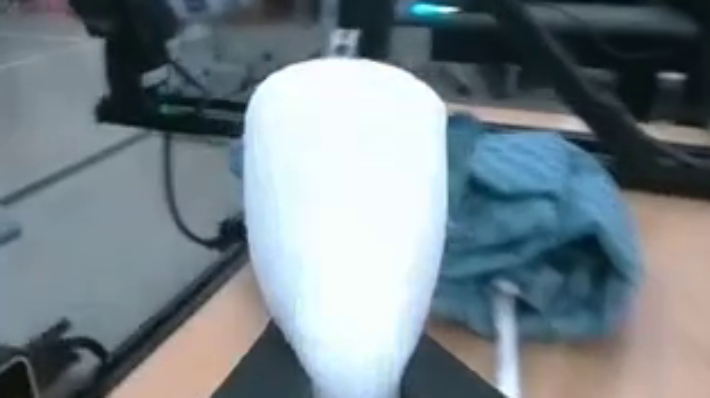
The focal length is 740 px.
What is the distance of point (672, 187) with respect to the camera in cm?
56.9

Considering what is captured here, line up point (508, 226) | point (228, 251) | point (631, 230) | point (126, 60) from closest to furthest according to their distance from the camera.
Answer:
1. point (508, 226)
2. point (631, 230)
3. point (228, 251)
4. point (126, 60)

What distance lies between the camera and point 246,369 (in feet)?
0.28

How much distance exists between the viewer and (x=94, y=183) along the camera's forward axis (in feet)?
8.07

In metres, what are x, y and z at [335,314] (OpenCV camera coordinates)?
(-0.003, 0.015, 0.095)

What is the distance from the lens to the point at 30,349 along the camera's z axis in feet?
0.96

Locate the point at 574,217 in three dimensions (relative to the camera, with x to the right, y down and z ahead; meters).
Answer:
(0.106, 0.009, 0.374)

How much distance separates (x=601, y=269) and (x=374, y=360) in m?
0.32

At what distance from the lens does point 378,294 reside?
0.320ft

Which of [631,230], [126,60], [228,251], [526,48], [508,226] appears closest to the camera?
[508,226]

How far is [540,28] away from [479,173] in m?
0.23

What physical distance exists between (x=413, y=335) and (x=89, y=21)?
2.142 feet

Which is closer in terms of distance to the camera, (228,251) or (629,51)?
(228,251)

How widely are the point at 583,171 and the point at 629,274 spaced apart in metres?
0.09

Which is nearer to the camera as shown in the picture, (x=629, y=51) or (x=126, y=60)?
(x=126, y=60)

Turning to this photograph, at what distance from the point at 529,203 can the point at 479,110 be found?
37.7cm

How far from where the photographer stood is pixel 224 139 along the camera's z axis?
686 millimetres

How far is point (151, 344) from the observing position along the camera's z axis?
375mm

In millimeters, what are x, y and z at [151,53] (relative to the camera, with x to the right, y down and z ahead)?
(-192, -137, 680)

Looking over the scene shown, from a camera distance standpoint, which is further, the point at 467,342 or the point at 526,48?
the point at 526,48

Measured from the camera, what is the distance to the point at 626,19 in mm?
889

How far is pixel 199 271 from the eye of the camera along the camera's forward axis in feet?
1.46
